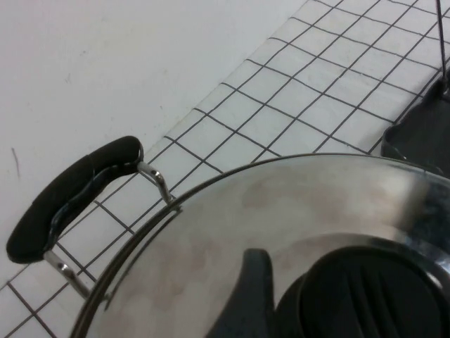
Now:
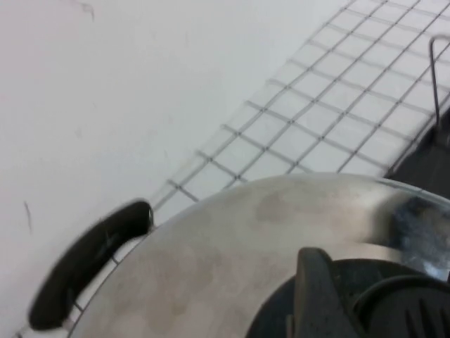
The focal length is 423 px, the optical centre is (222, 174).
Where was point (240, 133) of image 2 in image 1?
[238, 88]
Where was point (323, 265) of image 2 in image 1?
on the gripper
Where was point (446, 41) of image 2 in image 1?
out of view
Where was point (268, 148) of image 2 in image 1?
[267, 103]
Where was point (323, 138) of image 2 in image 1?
[325, 92]
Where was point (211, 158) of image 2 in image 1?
[208, 113]
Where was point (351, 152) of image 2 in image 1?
[353, 106]
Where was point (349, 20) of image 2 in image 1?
out of view
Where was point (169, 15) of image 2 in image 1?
out of view
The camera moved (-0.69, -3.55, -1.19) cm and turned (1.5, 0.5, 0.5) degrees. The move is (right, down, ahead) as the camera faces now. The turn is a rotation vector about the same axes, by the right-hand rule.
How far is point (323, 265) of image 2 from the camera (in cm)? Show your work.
Same point in image 1: it moves with the camera, so can't triangulate
Depth: about 10.0 cm
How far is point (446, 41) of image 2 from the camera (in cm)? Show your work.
Same point in image 1: out of view, so can't triangulate
Depth: about 54.3 cm
